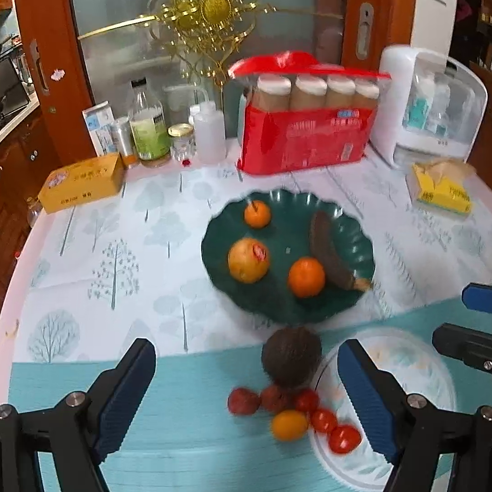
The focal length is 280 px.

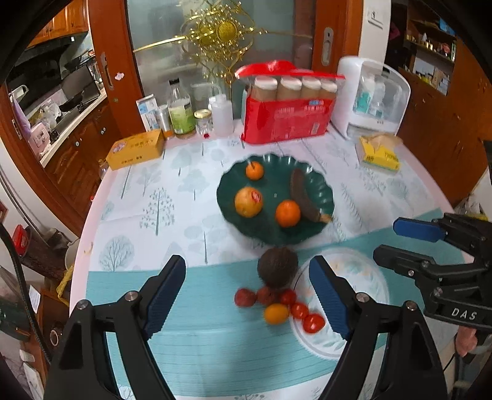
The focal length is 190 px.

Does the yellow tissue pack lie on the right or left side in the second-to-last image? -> Right.
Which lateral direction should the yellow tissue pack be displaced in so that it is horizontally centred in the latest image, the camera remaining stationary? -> Left.
